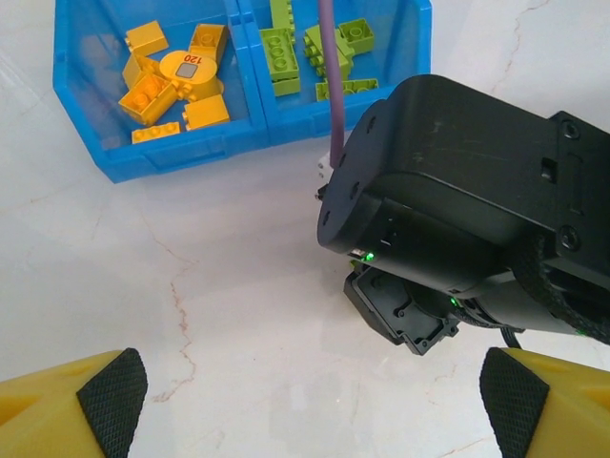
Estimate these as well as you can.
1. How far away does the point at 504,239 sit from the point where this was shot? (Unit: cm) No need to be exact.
11
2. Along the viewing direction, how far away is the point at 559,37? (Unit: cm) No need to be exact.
43
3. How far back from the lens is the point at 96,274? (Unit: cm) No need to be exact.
34
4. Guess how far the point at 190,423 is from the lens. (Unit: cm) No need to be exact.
29
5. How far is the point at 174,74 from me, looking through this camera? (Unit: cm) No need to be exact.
38
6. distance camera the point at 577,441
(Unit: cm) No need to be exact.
6
